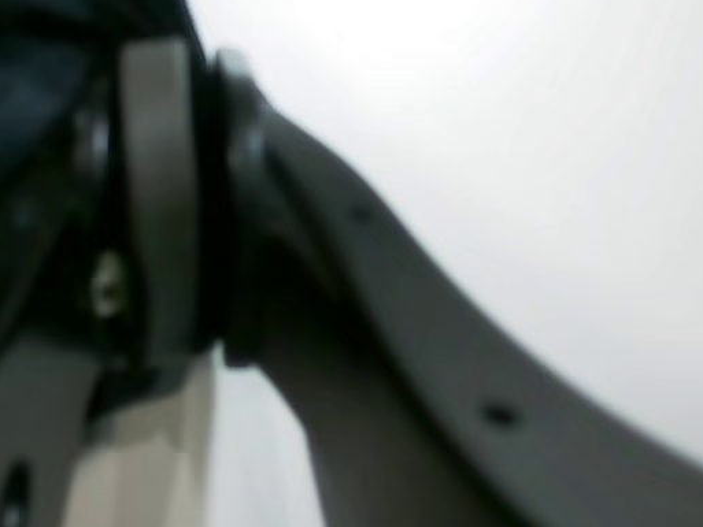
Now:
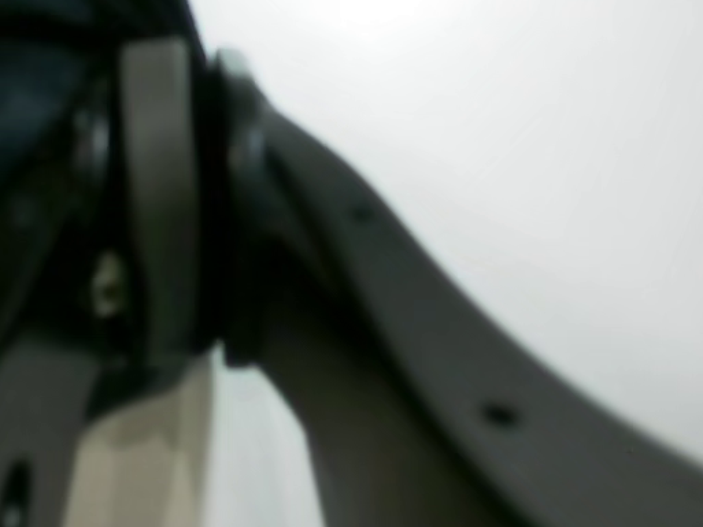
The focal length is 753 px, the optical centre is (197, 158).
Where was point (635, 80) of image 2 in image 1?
[660, 110]
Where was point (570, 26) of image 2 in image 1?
[595, 58]
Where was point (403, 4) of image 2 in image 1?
[429, 37]
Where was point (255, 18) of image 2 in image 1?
[282, 52]
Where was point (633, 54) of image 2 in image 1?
[658, 84]
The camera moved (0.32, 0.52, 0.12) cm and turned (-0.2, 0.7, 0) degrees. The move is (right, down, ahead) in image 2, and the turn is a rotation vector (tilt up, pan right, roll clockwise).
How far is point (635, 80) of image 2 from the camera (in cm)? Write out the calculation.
Same point in image 1: (660, 110)
Lens distortion: small
Corrected for the turn = (660, 110) rotated by (0.2, -0.7, 0) degrees = (648, 108)
Disparity in y = 108 - 80 = 28 px
Pixels from centre = 108 - 158 = -50 px
Depth = (focal length * move down - pixels from centre * move ahead) / disparity = (753 * 0.52 - (-50) * 0.12) / 28 = (391.56 - (-6)) / 28 = 397.56 / 28 = 14.2 cm
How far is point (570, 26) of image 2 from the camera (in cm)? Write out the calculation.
Same point in image 1: (595, 58)
Lens distortion: small
Corrected for the turn = (595, 58) rotated by (0.2, -0.7, 0) degrees = (583, 56)
Disparity in y = 56 - 26 = 30 px
Pixels from centre = 56 - 158 = -102 px
Depth = (focal length * move down - pixels from centre * move ahead) / disparity = (753 * 0.52 - (-102) * 0.12) / 30 = (391.56 - (-12.24)) / 30 = 403.8 / 30 = 13.5 cm
